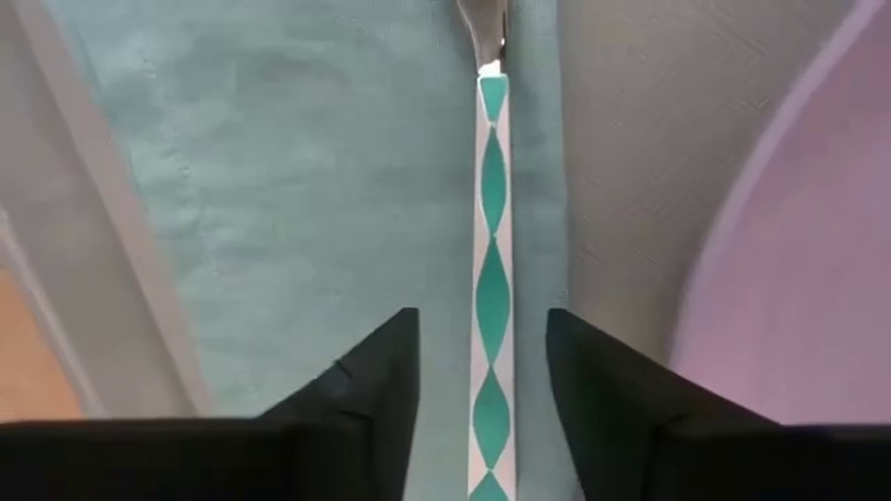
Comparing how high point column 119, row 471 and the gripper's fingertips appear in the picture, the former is lower.
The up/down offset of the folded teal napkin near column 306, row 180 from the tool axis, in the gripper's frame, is 1.3 inches up.
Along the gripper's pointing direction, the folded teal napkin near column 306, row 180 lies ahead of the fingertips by 1.1 inches.
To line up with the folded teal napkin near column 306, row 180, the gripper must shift left.
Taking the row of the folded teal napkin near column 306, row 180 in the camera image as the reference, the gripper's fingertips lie below it.
